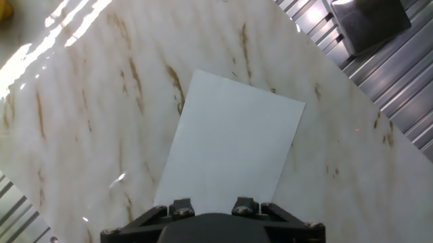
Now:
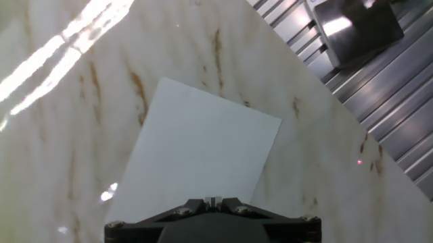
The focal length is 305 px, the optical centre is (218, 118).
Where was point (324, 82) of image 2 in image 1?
[341, 68]
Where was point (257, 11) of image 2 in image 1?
[279, 6]
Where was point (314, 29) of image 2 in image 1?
[331, 21]
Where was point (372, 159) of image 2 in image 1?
[384, 133]
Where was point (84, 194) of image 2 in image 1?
[132, 176]
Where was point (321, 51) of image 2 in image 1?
[337, 41]
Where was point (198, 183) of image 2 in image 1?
[233, 162]
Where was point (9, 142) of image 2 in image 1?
[57, 134]
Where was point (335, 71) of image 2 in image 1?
[351, 59]
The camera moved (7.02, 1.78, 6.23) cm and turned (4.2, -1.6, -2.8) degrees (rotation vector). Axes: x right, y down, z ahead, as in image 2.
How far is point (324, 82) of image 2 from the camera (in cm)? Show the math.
Match in image 1: (341, 68)
Lens distortion: small
With the camera's turn undone = (341, 68) rotated by (-4.2, 1.6, 2.8) degrees = (352, 97)
Shift in x = 352 - 324 = 28 px
Pixels from centre = 352 - 218 = 134 px
Depth = (focal length × move right - pixels from centre × move ahead) / shift = (305 × 7.02 - 134 × 6.23) / 28 = (2141.1 - 834.82) / 28 = 1306.28 / 28 = 46.7 cm
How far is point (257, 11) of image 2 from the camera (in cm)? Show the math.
Match in image 1: (279, 6)
Lens distortion: small
With the camera's turn undone = (279, 6) rotated by (-4.2, 1.6, 2.8) degrees = (291, 33)
Shift in x = 291 - 257 = 34 px
Pixels from centre = 291 - 218 = 73 px
Depth = (focal length × move right - pixels from centre × move ahead) / shift = (305 × 7.02 - 73 × 6.23) / 34 = (2141.1 - 454.79) / 34 = 1686.31 / 34 = 49.6 cm
